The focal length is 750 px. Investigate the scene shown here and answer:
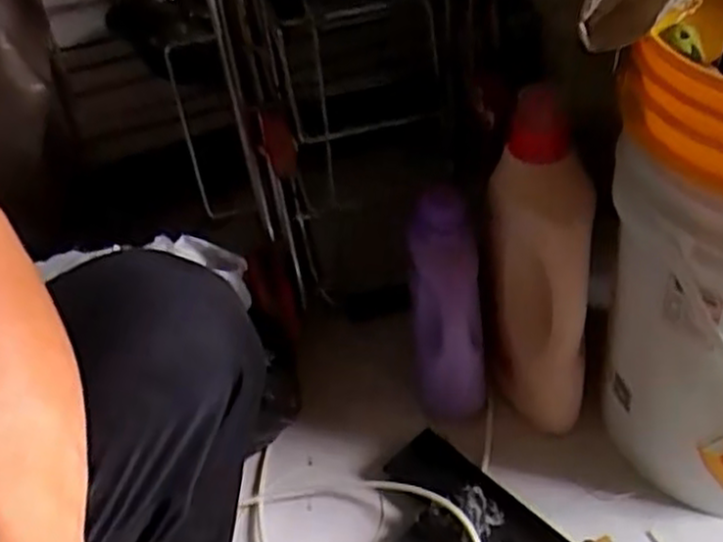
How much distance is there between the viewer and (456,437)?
0.818 metres

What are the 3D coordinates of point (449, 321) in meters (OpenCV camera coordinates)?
(0.089, 0.051, 0.757)

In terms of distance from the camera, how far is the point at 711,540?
74.8cm

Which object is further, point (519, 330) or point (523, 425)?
point (523, 425)

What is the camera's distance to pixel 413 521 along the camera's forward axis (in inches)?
29.68

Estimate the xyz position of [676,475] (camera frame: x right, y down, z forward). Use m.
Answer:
(0.319, 0.207, 0.756)

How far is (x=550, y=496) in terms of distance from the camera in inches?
31.59

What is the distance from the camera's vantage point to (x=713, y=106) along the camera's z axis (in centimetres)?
49.3

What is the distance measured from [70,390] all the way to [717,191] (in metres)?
0.453

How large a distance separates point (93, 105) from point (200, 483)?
780 millimetres

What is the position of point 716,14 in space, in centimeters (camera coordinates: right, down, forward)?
(29.4, -21.2, 61.0)

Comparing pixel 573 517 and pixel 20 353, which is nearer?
pixel 20 353

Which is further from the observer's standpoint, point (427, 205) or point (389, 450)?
point (389, 450)

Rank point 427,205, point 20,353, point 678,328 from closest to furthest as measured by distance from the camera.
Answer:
point 20,353, point 678,328, point 427,205

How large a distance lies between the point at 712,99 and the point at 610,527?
0.470 meters

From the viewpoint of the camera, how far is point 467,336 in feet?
2.512

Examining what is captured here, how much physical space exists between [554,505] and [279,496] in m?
0.295

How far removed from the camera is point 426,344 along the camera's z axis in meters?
0.798

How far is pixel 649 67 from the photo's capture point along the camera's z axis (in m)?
0.541

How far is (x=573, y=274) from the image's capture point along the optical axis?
675 millimetres

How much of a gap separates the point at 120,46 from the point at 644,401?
73.4 cm

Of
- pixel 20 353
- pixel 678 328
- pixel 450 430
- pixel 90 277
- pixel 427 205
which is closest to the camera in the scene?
pixel 20 353

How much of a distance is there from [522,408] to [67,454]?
63.5cm
